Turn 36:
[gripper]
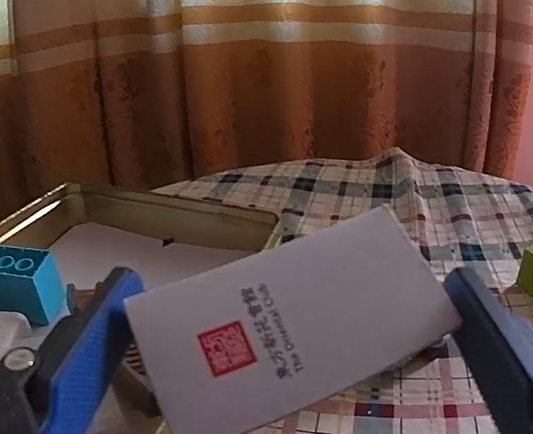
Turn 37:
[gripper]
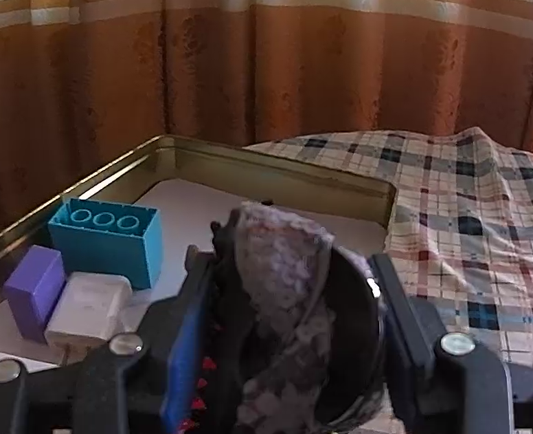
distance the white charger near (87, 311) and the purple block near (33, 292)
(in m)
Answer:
0.029
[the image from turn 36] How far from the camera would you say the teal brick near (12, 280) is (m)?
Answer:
0.223
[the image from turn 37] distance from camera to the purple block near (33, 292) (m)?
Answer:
0.182
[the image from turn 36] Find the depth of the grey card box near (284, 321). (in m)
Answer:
0.097
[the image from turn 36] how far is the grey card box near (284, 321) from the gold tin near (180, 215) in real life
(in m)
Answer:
0.240
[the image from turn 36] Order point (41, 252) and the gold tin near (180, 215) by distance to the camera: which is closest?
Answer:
point (41, 252)
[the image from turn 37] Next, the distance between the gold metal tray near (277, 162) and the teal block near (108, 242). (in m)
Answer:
0.144
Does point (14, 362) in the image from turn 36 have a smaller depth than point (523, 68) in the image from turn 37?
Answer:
yep
